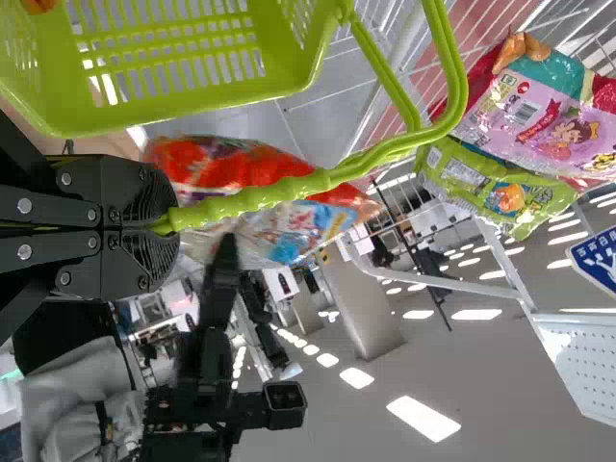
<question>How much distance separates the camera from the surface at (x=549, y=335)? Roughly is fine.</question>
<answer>About 0.62m</answer>
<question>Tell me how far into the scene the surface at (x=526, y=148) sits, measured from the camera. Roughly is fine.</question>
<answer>About 0.41m</answer>
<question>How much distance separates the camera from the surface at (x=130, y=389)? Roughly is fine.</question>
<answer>About 1.43m</answer>
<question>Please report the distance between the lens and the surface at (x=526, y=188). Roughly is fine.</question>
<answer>About 0.53m</answer>
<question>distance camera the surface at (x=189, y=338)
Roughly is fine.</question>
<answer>About 0.37m</answer>
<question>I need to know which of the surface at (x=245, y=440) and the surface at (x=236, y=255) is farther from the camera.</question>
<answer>The surface at (x=245, y=440)</answer>
